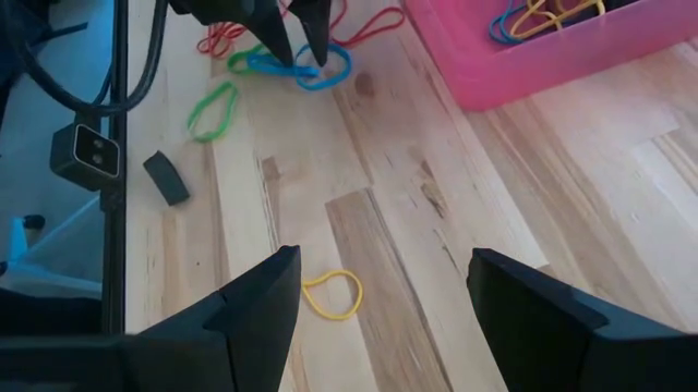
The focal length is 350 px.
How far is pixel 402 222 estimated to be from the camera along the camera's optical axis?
0.264m

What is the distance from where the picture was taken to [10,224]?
1548 millimetres

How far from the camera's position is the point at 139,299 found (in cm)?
28.7

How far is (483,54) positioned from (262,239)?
0.248 metres

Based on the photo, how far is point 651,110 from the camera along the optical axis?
0.843 ft

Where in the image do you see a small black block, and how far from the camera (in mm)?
[165,178], 313 mm

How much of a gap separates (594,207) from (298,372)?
22.9 centimetres

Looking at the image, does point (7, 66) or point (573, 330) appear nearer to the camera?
point (573, 330)

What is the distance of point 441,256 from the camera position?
248mm

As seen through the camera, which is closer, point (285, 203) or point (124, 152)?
point (285, 203)

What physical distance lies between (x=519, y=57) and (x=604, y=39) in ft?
0.226

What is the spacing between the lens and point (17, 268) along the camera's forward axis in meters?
1.218

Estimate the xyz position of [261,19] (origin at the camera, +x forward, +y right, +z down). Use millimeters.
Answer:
(296, -78, -150)

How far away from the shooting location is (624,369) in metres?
0.052

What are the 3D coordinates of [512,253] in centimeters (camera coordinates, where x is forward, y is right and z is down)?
(23.8, 10.6, 3.7)

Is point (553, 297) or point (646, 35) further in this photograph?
point (646, 35)

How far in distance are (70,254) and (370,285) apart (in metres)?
1.623

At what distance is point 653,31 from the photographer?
24.9 centimetres
